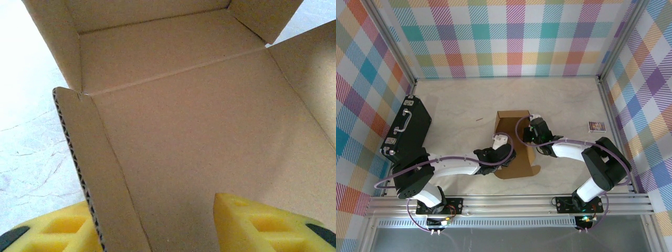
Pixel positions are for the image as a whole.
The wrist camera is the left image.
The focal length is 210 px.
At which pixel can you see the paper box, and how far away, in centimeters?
(199, 132), 14.8 centimeters

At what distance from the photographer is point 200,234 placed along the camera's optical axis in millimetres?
131

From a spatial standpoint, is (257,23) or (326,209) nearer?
(326,209)

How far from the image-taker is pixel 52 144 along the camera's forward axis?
0.482 feet

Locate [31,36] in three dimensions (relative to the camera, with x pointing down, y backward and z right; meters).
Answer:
(-0.075, -0.169, -0.111)

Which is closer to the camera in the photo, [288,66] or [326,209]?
[326,209]

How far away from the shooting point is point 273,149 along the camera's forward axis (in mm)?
149

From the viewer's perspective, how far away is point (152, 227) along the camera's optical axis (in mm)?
127

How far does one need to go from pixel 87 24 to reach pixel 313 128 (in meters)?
0.19

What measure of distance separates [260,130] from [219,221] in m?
0.09

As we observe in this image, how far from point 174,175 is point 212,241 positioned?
49mm

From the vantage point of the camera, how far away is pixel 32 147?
14.6cm

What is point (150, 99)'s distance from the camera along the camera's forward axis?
0.15 metres

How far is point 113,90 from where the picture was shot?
0.15 meters

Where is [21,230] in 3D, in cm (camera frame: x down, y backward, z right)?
(3.2, -6.2, -4.3)

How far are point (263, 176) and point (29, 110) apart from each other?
17.7cm

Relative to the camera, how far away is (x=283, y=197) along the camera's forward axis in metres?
0.14

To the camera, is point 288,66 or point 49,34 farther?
point 288,66
